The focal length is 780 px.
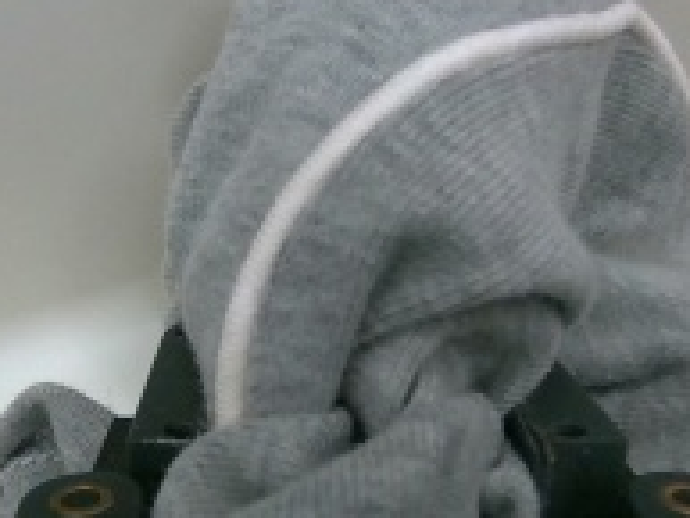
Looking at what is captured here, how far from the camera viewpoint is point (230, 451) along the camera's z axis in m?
0.071

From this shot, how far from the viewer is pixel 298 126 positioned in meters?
0.081

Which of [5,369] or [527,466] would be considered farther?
[5,369]

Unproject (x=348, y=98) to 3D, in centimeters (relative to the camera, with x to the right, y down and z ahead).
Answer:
(0.0, -1.6, 8.0)

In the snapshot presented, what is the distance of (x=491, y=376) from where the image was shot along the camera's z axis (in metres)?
0.084

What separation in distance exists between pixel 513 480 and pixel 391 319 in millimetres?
21

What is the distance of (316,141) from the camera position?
79mm

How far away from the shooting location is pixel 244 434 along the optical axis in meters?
0.073

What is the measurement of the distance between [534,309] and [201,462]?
0.037 metres

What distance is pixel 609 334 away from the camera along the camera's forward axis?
0.334 ft

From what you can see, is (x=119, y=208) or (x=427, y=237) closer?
(x=427, y=237)

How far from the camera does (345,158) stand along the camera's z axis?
7.7cm

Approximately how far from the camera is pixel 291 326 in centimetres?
7.6

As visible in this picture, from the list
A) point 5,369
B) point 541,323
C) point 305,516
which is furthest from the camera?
point 5,369

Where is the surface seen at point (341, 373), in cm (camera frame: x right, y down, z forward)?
(0.0, 1.1, 7.7)
